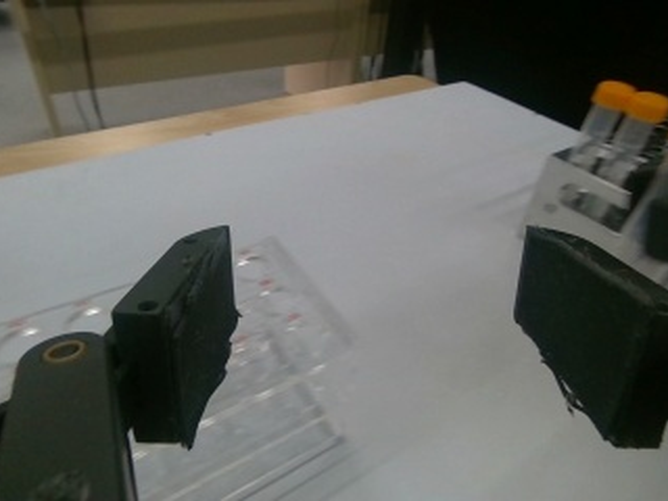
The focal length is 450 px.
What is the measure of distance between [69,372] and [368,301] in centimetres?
24.7

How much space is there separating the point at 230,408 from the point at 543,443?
16.6 centimetres

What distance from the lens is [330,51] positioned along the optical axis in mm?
1768

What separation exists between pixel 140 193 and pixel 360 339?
0.229 meters

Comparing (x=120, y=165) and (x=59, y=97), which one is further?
(x=59, y=97)

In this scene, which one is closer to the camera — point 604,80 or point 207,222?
point 207,222

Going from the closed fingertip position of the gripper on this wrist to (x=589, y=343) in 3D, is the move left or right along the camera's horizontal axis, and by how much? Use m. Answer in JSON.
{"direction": "right", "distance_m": 0.037}

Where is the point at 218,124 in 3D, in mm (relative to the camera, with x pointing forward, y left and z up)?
(533, 137, 149)

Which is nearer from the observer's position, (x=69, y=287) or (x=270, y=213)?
(x=69, y=287)

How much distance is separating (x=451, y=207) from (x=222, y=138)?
0.241m

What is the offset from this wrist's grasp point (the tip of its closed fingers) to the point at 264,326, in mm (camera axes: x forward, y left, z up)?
(75, 38, -29)

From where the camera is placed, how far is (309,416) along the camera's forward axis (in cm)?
23.1

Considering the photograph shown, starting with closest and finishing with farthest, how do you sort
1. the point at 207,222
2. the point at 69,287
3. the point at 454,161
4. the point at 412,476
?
the point at 412,476, the point at 69,287, the point at 207,222, the point at 454,161

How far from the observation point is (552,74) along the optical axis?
46.08 inches

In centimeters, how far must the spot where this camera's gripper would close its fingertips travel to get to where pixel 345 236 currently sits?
24.2

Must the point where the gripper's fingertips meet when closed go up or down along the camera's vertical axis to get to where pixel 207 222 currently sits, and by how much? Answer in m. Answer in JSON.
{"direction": "up", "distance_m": 0.024}

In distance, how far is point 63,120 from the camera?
4.830 ft

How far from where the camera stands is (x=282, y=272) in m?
0.211

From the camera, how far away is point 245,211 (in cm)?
36.9

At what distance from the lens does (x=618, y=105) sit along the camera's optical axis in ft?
0.935

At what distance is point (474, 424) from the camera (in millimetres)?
236

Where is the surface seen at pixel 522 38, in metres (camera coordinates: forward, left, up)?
(1.215, -0.507, 0.569)

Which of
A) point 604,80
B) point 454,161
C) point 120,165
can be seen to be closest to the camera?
point 120,165

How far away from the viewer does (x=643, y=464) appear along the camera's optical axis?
0.226 m

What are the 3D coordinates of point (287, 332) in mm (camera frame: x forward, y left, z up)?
(185, 19, -34)

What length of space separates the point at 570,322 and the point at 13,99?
2.739 meters

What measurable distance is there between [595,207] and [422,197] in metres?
0.140
